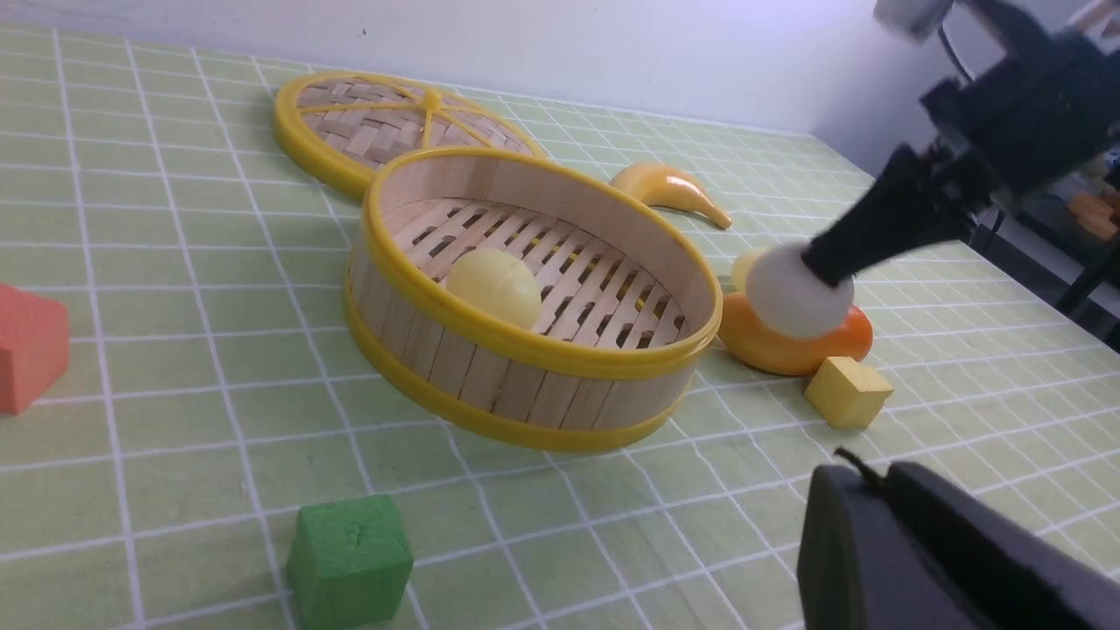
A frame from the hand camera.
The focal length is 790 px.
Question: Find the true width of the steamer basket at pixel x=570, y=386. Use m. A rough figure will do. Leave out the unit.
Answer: 0.19

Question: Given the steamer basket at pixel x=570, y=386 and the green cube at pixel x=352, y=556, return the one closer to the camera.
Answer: green cube

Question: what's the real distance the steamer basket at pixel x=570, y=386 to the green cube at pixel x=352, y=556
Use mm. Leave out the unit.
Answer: 140

